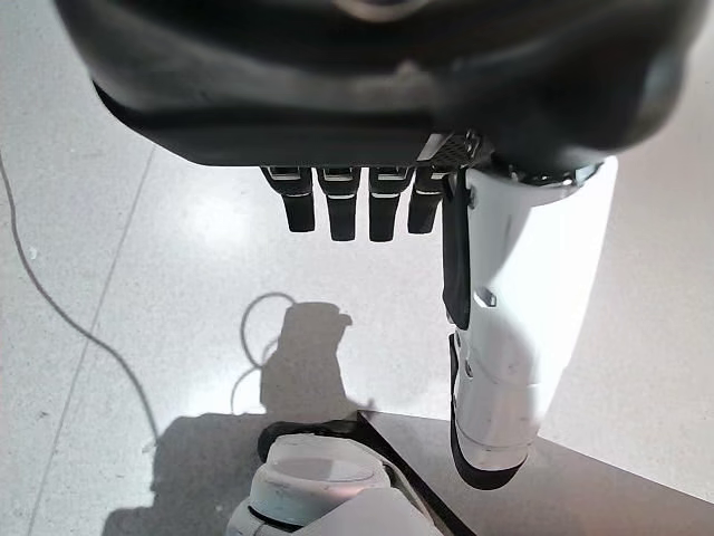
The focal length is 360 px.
**Question:** I need to know if the spot at pixel (112,254) is closer than 100 cm to the camera.
**Answer:** Yes.

**Question:** Now find how far the spot at pixel (112,254) is from the spot at pixel (668,350). Give it in cm. Just the number.
**Answer:** 99.7

**Question:** What distance separates the spot at pixel (668,350) from the camera in cm? Just the number.
**Answer:** 69.7

**Question:** So which is further, the spot at pixel (181,219) or the spot at pixel (135,441)?
**Answer:** spot at pixel (181,219)

**Question:** depth from camera for the spot at pixel (129,251)
Give it in cm. Just the number.
**Answer:** 56.1

